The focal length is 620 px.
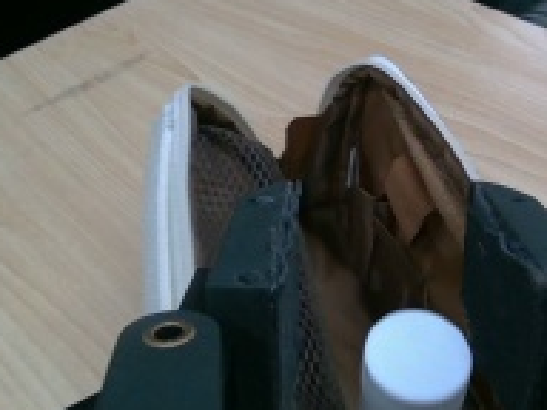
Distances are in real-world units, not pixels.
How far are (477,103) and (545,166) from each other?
0.062 m

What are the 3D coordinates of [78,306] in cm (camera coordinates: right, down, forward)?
(-8.7, 4.5, 28.8)

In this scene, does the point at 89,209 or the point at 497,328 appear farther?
the point at 89,209

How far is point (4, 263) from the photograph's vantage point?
31.1 cm

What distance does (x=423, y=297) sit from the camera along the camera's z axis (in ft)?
0.658

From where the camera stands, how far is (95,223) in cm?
32.4

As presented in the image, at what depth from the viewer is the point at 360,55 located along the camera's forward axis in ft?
1.330

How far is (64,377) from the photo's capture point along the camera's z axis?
0.264m

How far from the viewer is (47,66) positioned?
43.0 cm

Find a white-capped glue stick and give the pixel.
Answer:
[414,402]

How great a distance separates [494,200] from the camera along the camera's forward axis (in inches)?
3.67

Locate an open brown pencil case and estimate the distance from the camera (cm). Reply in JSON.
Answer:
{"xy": [329, 160], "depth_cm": 26.7}

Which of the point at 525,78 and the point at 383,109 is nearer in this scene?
the point at 383,109

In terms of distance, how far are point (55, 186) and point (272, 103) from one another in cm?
13.1

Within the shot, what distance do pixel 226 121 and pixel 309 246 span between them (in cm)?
7.4

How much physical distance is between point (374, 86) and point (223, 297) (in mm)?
161

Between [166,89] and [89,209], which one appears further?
[166,89]

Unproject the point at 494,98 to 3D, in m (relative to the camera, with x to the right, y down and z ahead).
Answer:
(0.133, -0.064, 0.361)

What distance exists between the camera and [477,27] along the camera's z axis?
0.416 metres
